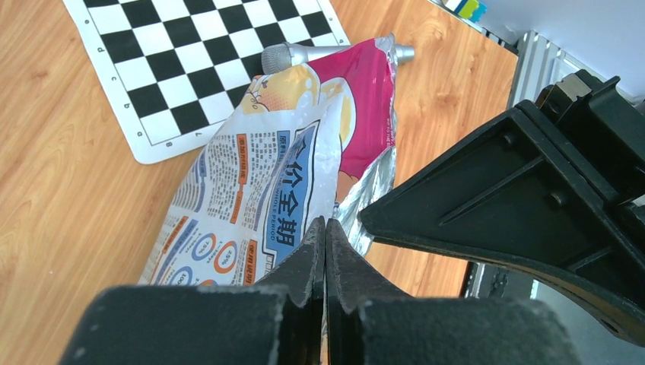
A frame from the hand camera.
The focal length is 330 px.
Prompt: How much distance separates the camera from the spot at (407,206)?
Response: 144 millimeters.

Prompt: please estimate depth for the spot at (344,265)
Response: 91 millimeters.

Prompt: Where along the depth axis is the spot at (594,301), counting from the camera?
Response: 118 millimeters.

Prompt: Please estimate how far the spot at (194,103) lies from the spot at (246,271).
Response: 296 millimeters.

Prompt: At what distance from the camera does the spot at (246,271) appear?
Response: 205 millimeters.

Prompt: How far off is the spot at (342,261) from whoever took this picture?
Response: 95 millimeters.

